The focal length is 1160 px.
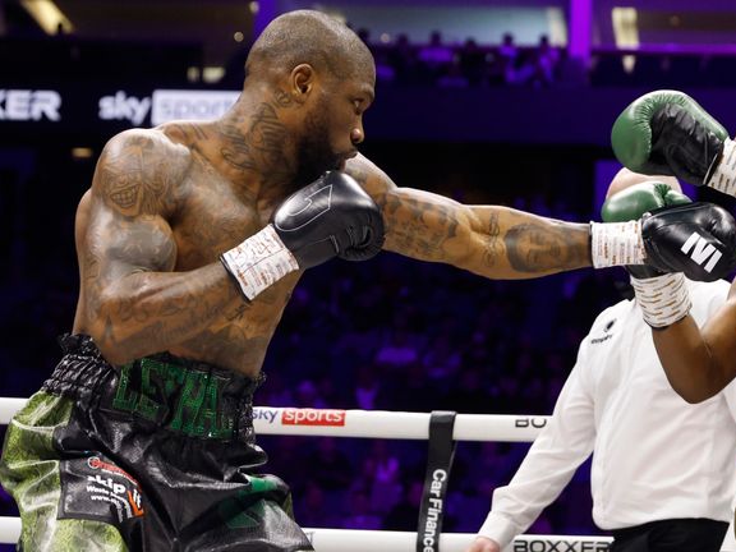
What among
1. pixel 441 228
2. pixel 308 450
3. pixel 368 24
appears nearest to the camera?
pixel 441 228

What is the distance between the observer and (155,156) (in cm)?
204

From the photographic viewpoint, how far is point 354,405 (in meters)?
7.09

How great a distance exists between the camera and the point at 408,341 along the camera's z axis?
757cm

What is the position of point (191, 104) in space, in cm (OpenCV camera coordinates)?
(-118, -115, 783)

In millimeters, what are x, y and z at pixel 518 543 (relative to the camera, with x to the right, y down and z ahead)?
(356, 635, 2747)

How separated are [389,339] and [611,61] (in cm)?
318

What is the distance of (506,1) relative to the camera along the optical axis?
37.2ft

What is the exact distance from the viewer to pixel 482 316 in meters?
7.89

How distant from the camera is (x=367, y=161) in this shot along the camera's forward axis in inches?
93.6

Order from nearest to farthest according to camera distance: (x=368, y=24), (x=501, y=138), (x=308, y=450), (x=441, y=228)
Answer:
(x=441, y=228) → (x=308, y=450) → (x=501, y=138) → (x=368, y=24)

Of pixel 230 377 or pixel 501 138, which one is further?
pixel 501 138

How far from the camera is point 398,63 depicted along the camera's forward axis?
354 inches

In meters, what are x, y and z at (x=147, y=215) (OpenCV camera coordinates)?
(-0.37, -0.10, 1.98)

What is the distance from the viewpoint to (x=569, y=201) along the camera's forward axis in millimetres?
9014

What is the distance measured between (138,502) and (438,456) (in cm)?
100

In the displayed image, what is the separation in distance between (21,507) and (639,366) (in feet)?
4.76

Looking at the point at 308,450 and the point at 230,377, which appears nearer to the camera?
the point at 230,377

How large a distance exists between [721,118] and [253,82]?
6.09 meters

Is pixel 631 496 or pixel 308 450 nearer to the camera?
pixel 631 496

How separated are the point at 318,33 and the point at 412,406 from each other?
16.0 feet

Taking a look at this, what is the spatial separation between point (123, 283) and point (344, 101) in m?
0.54

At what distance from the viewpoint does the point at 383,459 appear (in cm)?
632
